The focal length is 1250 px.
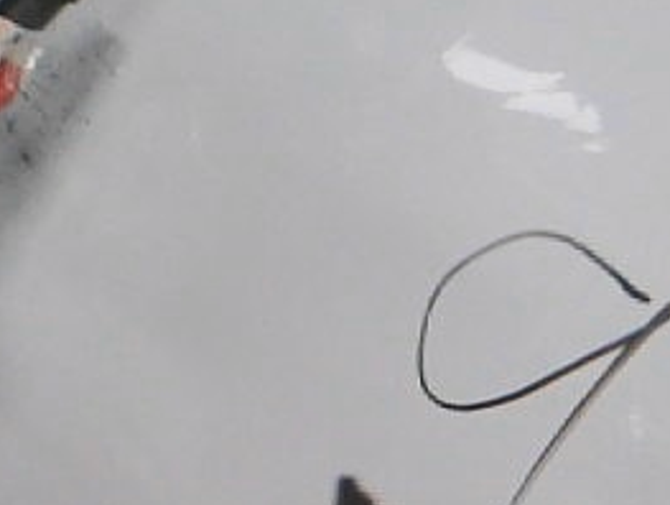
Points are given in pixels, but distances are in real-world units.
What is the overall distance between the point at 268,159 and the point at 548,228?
0.408 ft

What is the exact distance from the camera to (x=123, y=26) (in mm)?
553

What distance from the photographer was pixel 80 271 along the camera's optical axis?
1.806ft

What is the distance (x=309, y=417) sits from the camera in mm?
474

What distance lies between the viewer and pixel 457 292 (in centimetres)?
44.6

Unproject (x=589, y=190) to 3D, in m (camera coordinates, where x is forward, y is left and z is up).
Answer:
(0.423, -0.083, 0.020)

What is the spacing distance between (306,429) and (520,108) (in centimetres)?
14.1

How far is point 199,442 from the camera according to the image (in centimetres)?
50.1

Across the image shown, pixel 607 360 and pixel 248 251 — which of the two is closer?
pixel 607 360

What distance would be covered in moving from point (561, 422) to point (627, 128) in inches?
3.82

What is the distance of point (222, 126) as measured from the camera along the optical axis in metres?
0.515

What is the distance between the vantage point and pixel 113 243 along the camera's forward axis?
54.2cm

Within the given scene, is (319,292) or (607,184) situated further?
(319,292)

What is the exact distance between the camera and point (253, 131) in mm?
506

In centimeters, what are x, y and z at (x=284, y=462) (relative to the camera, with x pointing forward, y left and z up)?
(47.7, 1.9, -8.0)

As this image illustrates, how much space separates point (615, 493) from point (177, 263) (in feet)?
0.672

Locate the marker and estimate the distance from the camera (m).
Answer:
(19, 8), 0.533 m

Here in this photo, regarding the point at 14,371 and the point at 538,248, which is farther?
the point at 14,371
